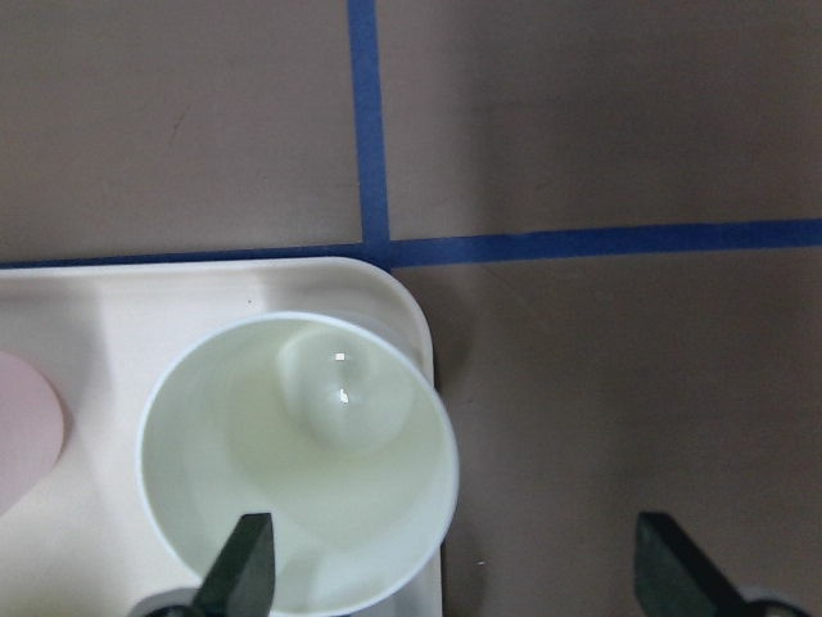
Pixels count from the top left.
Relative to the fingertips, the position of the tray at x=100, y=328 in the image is higher.
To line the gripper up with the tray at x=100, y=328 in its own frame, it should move 130 millimetres left and 44 millimetres up.
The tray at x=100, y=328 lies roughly 153 millimetres from the fingertips.
